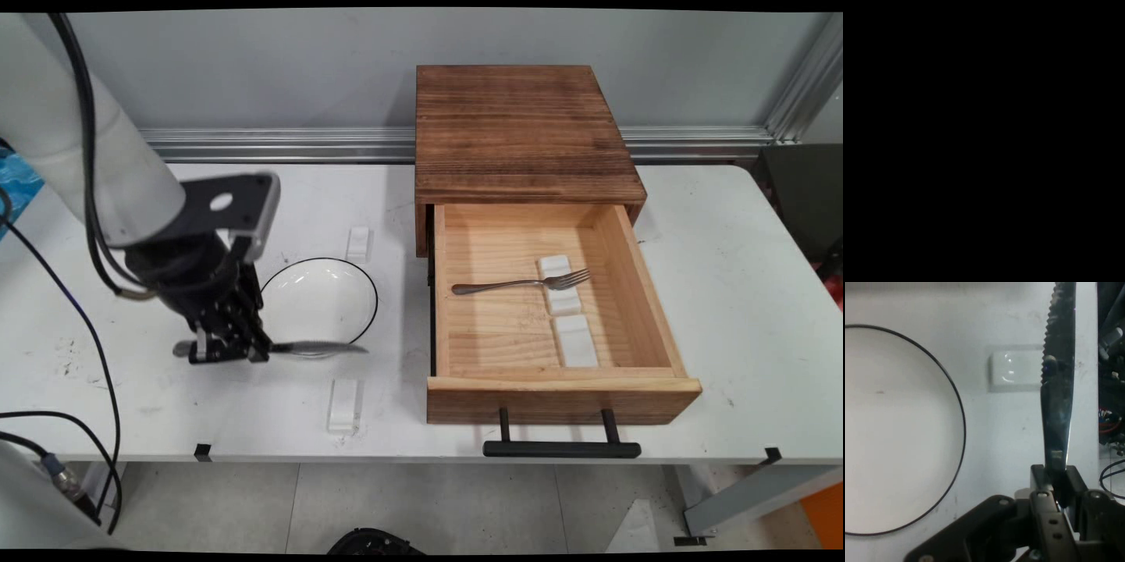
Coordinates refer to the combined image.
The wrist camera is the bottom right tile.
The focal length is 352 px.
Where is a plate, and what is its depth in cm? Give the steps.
Pixel: (873, 427)
Edges: (887, 329), (887, 532)
Size in pixels = 532 - 329 = 203 px
Physical size ~ 17.7 cm
Depth = focal length * physical size / size in pixels = 352 * 17.7 / 203 = 30.7 cm
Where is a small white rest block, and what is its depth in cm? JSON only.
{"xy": [1013, 369], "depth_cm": 31.2}
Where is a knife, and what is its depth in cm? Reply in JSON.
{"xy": [1059, 381], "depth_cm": 17.0}
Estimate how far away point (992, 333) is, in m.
0.319
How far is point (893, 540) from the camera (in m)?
0.328
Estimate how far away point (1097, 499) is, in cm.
13.4
